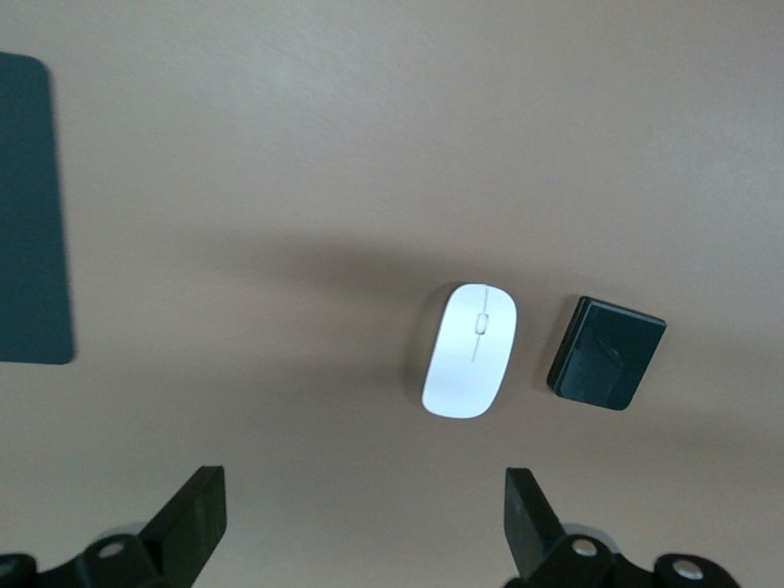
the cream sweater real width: Not in the image.
the mouse grip opening: 6cm.
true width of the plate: Not found.
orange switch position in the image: No orange switch visible.
